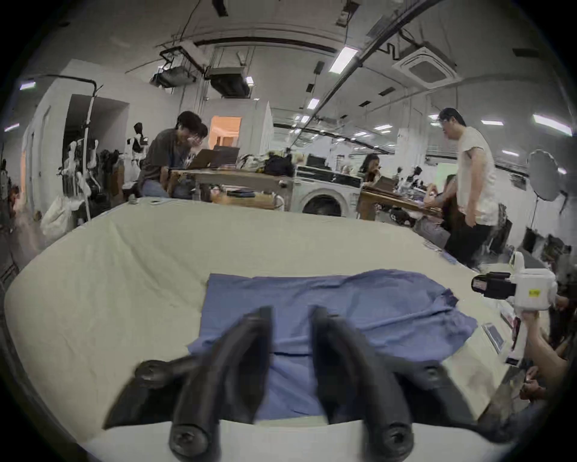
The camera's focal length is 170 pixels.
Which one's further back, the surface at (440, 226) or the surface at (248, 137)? surface at (248, 137)
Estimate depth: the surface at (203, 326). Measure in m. 0.24
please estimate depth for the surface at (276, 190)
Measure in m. 1.43
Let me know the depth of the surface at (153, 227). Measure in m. 0.52
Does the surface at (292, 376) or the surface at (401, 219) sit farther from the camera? surface at (401, 219)
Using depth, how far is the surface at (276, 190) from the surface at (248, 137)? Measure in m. 5.10
